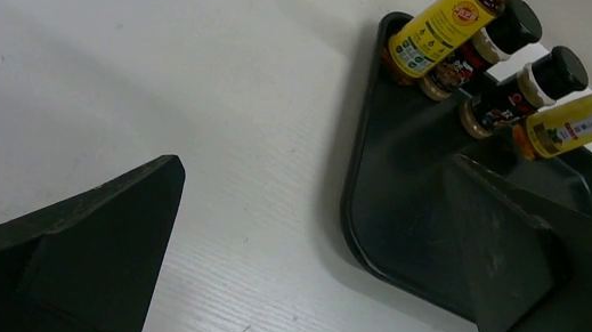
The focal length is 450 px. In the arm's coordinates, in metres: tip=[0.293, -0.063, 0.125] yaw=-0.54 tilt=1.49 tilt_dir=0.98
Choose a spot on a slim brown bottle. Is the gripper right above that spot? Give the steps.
Slim brown bottle: at (577, 120)
Spot straight below the gripper: (187, 250)
Error right in the image ≈ 0.275 m
Error up in the image ≈ 0.134 m
Image right, in the arm's axes = (cos(yaw), sin(yaw)) = (cos(-0.54), sin(-0.54)) = (0.858, -0.514)
Image up, in the arm's axes = (-sin(yaw), cos(yaw)) = (0.514, 0.858)
Move = error right × image right + error up × image up = 0.275 × (0.858, -0.514) + 0.134 × (0.514, 0.858) = (0.305, -0.026) m
Goal = tip + move = (0.293, -0.063) + (0.305, -0.026) = (0.598, -0.089) m
Distance to move = √(0.305² + (-0.026)²) = 0.306 m
Lined up (within 0.02 m)? 0.306 ≥ 0.02, so no
